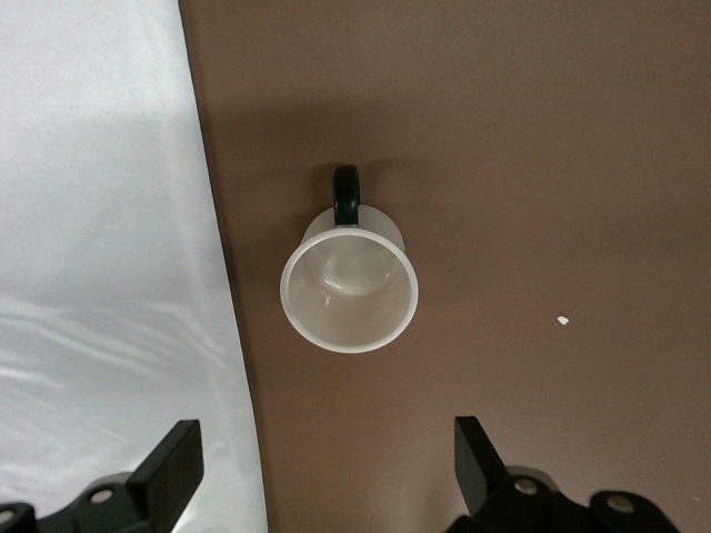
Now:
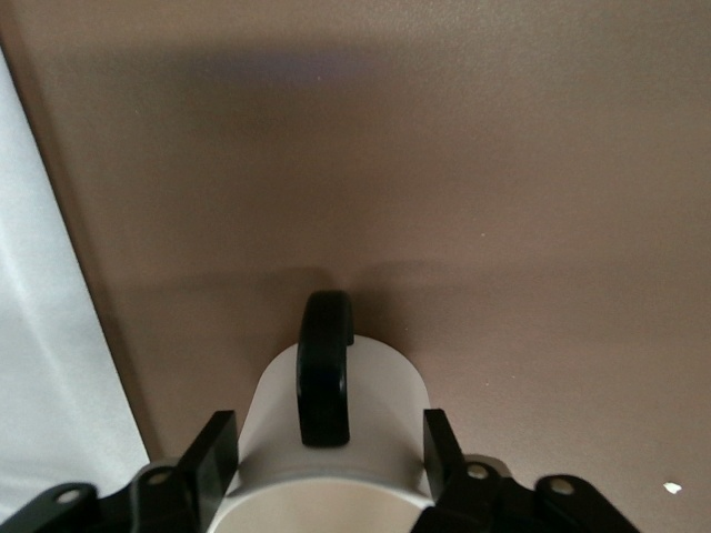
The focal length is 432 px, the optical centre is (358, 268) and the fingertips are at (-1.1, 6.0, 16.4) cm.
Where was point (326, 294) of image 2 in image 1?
[346, 166]
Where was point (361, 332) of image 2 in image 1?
[365, 203]
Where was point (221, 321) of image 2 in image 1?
[283, 201]
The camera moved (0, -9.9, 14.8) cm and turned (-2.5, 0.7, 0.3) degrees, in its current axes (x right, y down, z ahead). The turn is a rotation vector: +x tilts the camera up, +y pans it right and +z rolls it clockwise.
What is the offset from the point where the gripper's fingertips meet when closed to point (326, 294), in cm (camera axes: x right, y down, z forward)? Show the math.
In image 1: (346, 166)
Lens distortion: small
Corrected for the turn = (346, 166) rotated by (2.5, -0.7, -0.3) degrees = (340, 146)
Parallax in y = 146 − 294 = -148 px
Pixels from centre = 146 − 268 = -122 px
Depth = (focal length × move down − pixels from centre × move ahead) ÷ parallax = (432 × (-9.9) − (-122) × 14.8) ÷ (-148) = (-4276.8 − (-1805.6)) ÷ (-148) = -2471.2 ÷ (-148) = 16.7 cm
Right of the camera = (x − centre x) × depth ÷ focal length = (326 − 358) × 16.7 ÷ 432 = -1.2 cm
Down from the camera = (y − centre y) × depth ÷ focal length = (294 − 268) × 16.7 ÷ 432 = 1.0 cm
From the fingertips = (right, down, depth) − fingertips = (-1.2, 1.0, 16.7) − (-1.1, 6.0, 16.4) = (-0.1, -5.0, 0.3) cm
Would closing now pinch that exact spot? no
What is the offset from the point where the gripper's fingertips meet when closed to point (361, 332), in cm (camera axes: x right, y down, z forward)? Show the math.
In image 1: (365, 203)
Lens distortion: small
Corrected for the turn = (365, 203) rotated by (2.5, -0.7, -0.3) degrees = (359, 184)
Parallax in y = 184 − 332 = -148 px
Pixels from centre = 184 − 268 = -84 px
Depth = (focal length × move down − pixels from centre × move ahead) ÷ parallax = (432 × (-9.9) − (-84) × 14.8) ÷ (-148) = (-4276.8 − (-1243.2)) ÷ (-148) = -3033.6 ÷ (-148) = 20.5 cm
Right of the camera = (x − centre x) × depth ÷ focal length = (361 − 358) × 20.5 ÷ 432 = 0.1 cm
Down from the camera = (y − centre y) × depth ÷ focal length = (332 − 268) × 20.5 ÷ 432 = 3.0 cm
From the fingertips = (right, down, depth) − fingertips = (0.1, 3.0, 20.5) − (-1.1, 6.0, 16.4) = (1.2, -3.0, 4.1) cm
Would closing now pinch that exact spot? no
